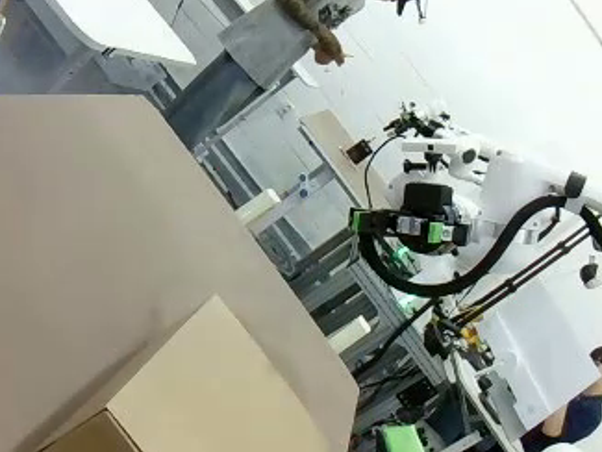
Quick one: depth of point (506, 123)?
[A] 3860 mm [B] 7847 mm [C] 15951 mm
A

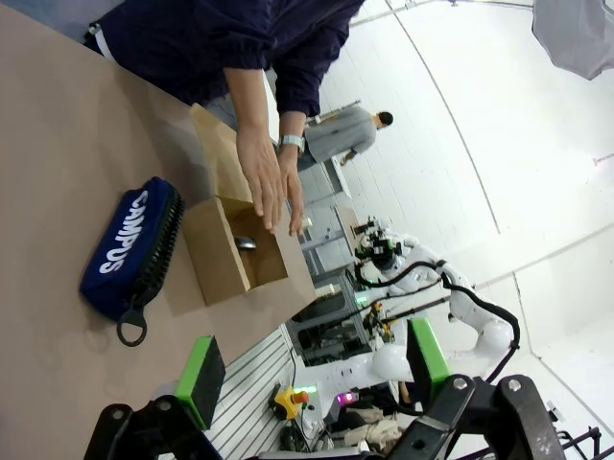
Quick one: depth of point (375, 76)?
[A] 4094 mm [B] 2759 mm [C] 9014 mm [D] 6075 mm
A

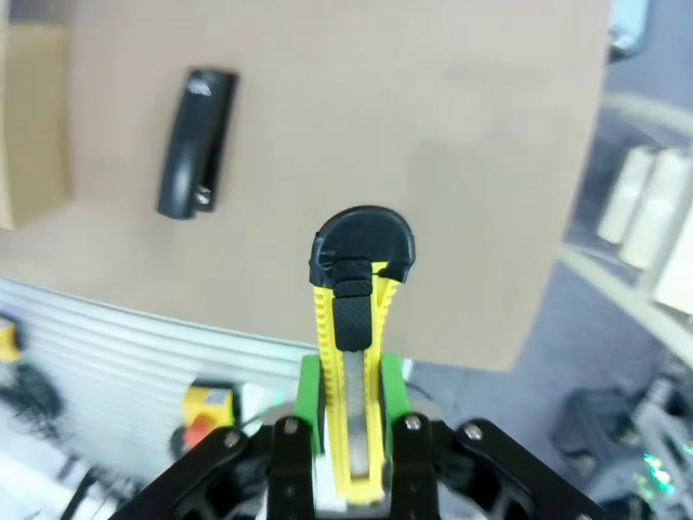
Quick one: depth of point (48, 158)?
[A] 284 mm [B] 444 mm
A

